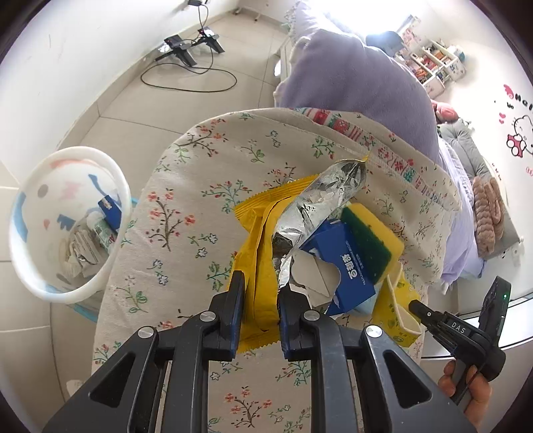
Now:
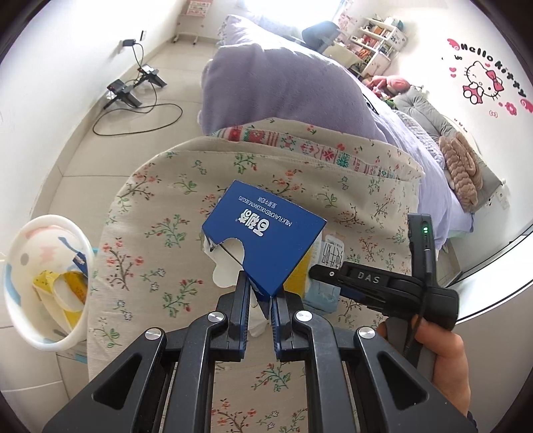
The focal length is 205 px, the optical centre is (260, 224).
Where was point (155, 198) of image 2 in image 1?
[218, 156]
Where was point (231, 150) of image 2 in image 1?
[312, 131]
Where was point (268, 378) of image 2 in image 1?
[293, 371]
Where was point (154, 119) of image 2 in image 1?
[206, 82]
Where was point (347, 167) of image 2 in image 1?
[410, 182]
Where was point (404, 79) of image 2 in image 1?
[454, 110]
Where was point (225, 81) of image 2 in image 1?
[323, 62]
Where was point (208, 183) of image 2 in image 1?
[277, 157]
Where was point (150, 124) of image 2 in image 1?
[201, 86]
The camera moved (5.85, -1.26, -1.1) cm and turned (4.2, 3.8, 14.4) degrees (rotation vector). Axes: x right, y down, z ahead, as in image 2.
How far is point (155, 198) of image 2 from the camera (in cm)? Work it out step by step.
Same point in image 1: (218, 156)
Lens distortion: too large to triangulate
Depth by eye ≈ 25.0 cm
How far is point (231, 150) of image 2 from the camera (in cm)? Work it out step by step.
Same point in image 1: (312, 131)
Lens distortion: too large to triangulate
Depth by eye ≈ 25.1 cm
